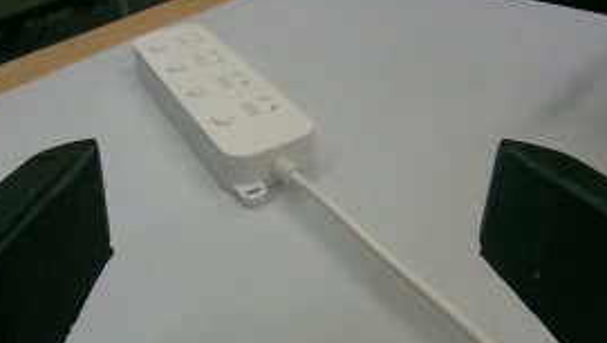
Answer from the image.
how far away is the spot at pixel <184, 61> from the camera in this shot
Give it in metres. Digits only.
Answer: 0.392
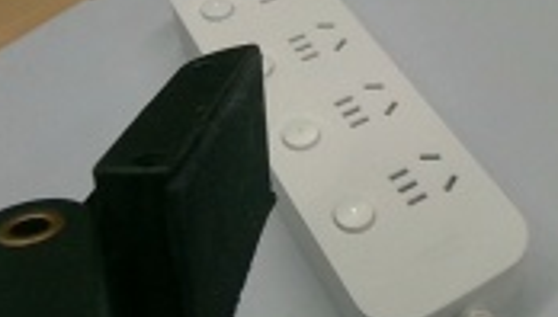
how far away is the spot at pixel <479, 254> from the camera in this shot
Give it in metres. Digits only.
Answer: 0.230
